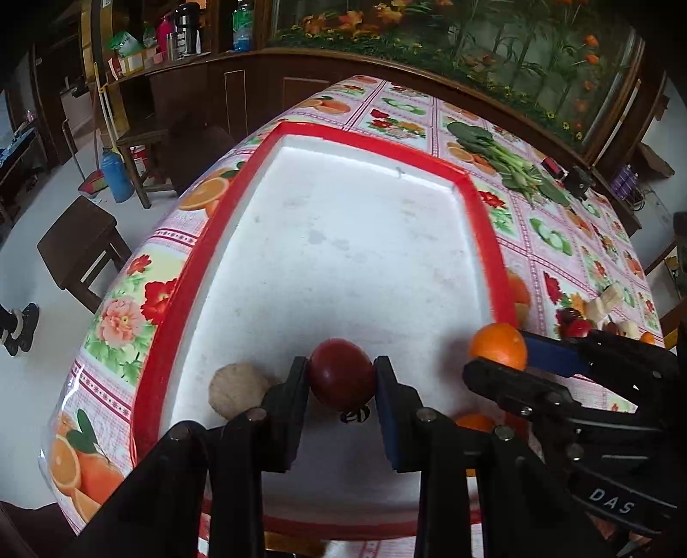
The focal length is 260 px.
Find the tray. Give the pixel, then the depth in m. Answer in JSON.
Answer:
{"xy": [485, 223], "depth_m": 0.198}

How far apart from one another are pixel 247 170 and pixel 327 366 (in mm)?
158

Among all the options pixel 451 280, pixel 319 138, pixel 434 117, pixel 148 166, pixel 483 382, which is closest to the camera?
pixel 483 382

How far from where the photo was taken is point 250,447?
0.06m

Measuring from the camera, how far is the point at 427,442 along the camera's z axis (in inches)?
2.63

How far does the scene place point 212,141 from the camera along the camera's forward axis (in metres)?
0.74

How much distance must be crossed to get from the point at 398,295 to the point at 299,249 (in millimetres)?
74

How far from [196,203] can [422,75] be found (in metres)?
1.15

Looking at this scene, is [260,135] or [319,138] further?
[260,135]

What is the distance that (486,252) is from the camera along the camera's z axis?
19.1 centimetres

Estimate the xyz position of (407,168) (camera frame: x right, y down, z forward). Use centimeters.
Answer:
(7.0, -13.1, 24.3)

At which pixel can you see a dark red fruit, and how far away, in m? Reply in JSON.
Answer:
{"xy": [341, 373], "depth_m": 0.103}

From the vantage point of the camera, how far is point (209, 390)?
0.10 metres

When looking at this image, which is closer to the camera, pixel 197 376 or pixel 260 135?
pixel 197 376

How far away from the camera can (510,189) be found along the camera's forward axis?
296mm

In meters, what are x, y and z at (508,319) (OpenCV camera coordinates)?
(0.114, 0.016, 0.152)

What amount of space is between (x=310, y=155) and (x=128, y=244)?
4.271 ft

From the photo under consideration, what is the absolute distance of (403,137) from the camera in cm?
30.6

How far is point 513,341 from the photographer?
0.351 feet
